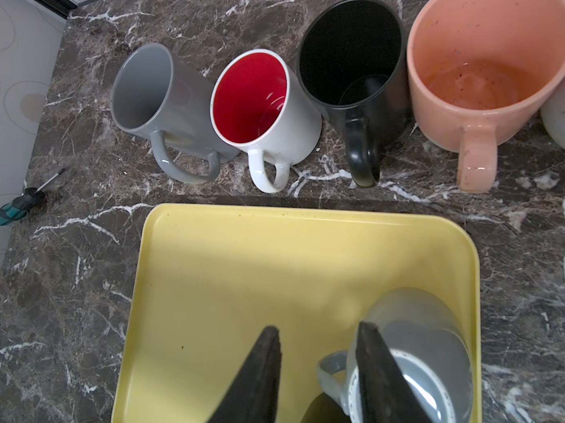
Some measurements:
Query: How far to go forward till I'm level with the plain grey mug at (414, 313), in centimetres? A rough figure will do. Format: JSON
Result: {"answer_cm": 6}
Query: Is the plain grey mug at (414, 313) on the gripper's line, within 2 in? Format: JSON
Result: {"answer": false}
